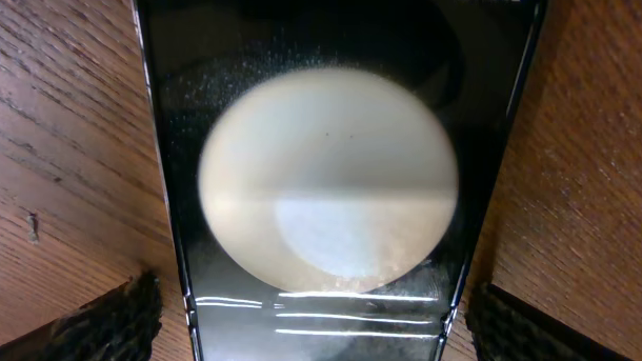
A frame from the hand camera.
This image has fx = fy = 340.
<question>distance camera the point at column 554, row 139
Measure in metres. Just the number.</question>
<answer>0.082</answer>
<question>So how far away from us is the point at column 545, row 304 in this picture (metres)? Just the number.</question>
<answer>0.105</answer>
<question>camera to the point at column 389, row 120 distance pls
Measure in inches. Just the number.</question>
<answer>2.9</answer>
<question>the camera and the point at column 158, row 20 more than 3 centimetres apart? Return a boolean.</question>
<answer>True</answer>
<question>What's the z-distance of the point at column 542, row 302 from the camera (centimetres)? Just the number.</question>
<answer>10.4</answer>
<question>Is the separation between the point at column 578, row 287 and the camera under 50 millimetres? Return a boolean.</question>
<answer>False</answer>
